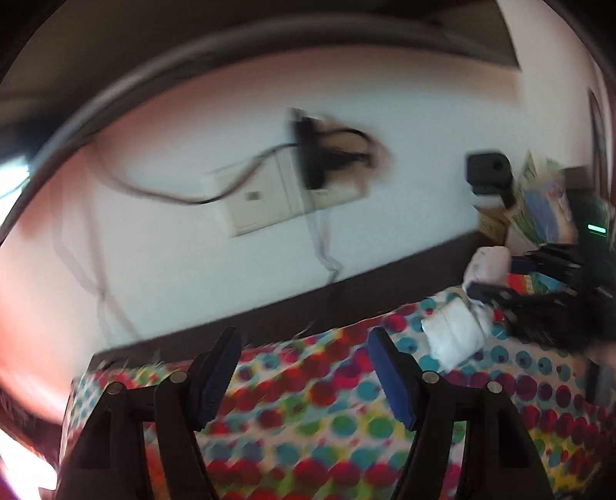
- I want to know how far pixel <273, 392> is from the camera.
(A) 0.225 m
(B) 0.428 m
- (A)
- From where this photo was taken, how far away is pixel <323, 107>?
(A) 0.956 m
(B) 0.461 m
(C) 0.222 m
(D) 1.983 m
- (C)
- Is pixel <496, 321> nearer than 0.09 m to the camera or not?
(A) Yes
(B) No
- (B)
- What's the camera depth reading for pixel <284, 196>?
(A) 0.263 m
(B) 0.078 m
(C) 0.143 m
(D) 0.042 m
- (A)
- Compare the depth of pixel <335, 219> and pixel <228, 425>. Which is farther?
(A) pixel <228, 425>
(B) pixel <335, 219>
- (B)
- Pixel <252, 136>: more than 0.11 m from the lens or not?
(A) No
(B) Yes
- (B)
